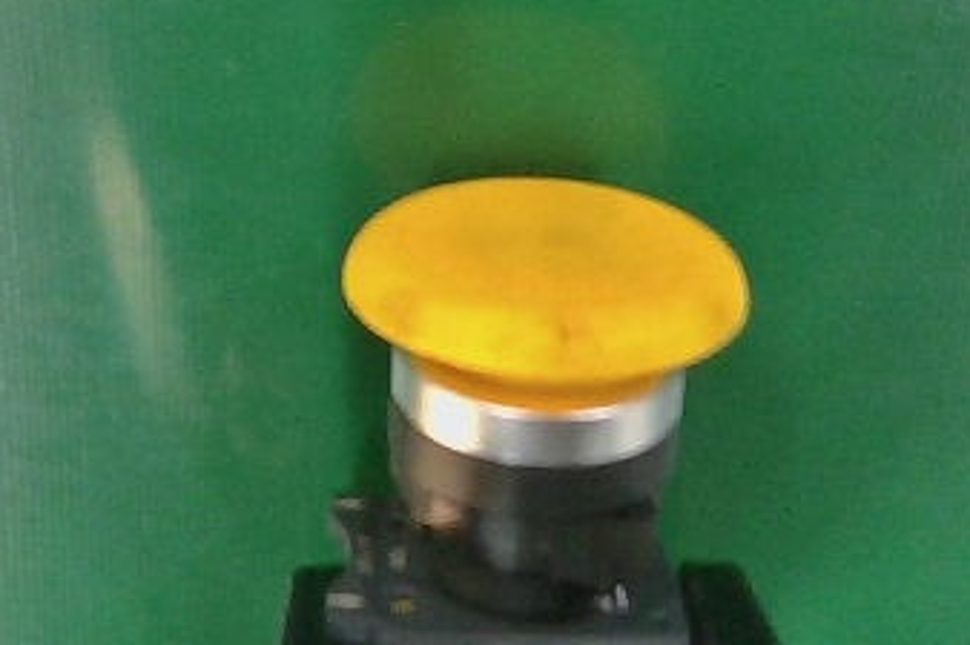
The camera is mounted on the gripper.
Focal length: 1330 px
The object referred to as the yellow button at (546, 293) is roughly 4 centimeters long.
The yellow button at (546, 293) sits 13 centimeters from the camera.
